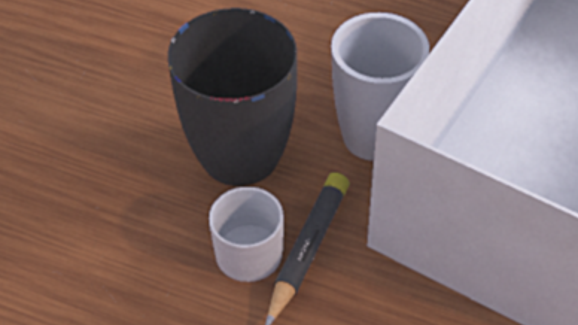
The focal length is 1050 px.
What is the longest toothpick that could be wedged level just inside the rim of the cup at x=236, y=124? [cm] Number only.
9
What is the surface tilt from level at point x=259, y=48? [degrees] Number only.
88
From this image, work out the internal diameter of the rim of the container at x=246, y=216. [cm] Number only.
5
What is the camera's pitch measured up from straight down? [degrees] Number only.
38
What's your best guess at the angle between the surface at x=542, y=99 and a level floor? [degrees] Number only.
0
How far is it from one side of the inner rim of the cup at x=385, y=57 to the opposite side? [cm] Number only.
7
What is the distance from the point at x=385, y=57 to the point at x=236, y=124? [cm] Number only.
16
